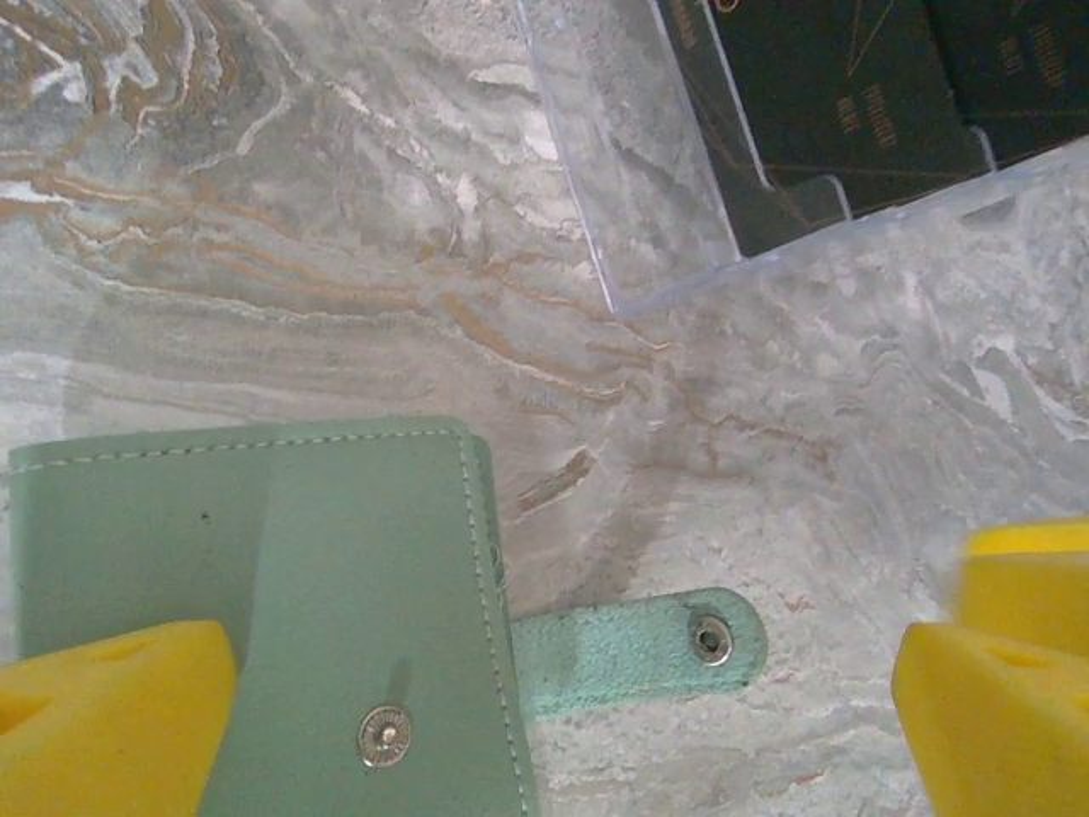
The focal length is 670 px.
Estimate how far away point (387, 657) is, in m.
0.10
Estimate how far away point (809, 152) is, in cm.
16.0
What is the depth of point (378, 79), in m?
0.15
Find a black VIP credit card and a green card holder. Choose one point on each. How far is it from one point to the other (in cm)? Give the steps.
Black VIP credit card: pixel (841, 84), depth ≈ 15.6 cm
Green card holder: pixel (337, 543), depth ≈ 10.5 cm
Difference across the image ≈ 14.1 cm
Depth difference = 15.6 − 10.5 = 5.1 cm
Total distance = √(difference across the image² + depth difference²) = √(14.1² + 5.1²) = 15.0 cm
